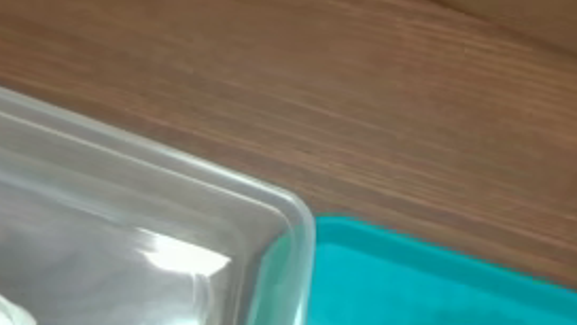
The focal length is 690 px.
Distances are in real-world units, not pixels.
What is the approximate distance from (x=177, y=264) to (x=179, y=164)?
0.10 metres

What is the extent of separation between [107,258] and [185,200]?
69 mm

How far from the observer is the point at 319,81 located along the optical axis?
47.5 centimetres

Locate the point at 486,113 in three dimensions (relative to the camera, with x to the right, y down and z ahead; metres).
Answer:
(0.145, -0.036, 0.509)

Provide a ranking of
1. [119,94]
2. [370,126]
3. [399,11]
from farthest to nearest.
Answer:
[399,11] > [370,126] > [119,94]

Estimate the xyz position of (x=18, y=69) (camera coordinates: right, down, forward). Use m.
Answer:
(-0.166, -0.057, 0.413)

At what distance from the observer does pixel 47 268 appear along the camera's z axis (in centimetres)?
37.6

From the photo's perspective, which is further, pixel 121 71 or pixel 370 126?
pixel 370 126

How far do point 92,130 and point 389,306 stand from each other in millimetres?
220

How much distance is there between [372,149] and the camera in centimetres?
47.1

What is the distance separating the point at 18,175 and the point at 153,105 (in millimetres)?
94

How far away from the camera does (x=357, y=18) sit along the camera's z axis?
1.649 feet

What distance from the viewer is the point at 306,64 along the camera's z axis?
1.562 feet

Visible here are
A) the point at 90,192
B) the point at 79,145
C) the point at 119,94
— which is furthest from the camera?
the point at 119,94

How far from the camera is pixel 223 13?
1.539 feet

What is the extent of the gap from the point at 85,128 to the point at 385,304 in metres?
0.22

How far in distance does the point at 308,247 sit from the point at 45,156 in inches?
5.83

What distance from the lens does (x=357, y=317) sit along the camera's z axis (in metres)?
0.42

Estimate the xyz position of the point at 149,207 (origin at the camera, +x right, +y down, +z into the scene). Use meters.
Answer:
(-0.078, 0.024, 0.383)

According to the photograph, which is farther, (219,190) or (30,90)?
(30,90)

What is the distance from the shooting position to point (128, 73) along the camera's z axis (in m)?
0.43

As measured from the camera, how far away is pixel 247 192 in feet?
1.06
